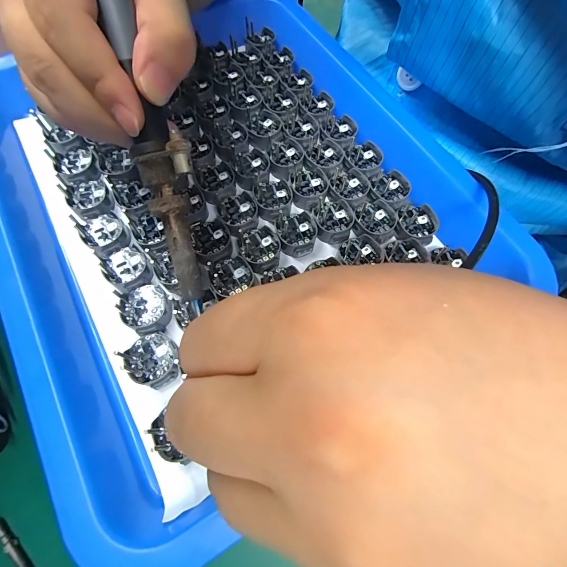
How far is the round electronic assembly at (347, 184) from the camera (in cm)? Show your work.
Edge pixels: (329, 186), (369, 186)
Physical size: about 2.8 cm
Size in the image = 369 - 329 = 40 px
Focal length: about 320 px
Distance from the camera = focal length * physical size / size in the image = 320 * 2.8 / 40 = 22.4 cm
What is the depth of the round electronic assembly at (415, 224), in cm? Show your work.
Edge pixels: (397, 222), (438, 222)
Physical size: about 2.7 cm
Size in the image = 438 - 397 = 41 px
Distance from the camera = focal length * physical size / size in the image = 320 * 2.7 / 41 = 21.1 cm
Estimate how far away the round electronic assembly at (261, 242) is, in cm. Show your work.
Edge pixels: (241, 254), (278, 239)
Physical size: about 2.5 cm
Size in the image = sqrt((278 - 241)^2 + (254 - 239)^2) = 40 px
Distance from the camera = focal length * physical size / size in the image = 320 * 2.5 / 40 = 20.0 cm
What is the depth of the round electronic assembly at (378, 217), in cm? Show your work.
Edge pixels: (354, 220), (397, 220)
Physical size: about 2.8 cm
Size in the image = 397 - 354 = 43 px
Distance from the camera = focal length * physical size / size in the image = 320 * 2.8 / 43 = 20.8 cm
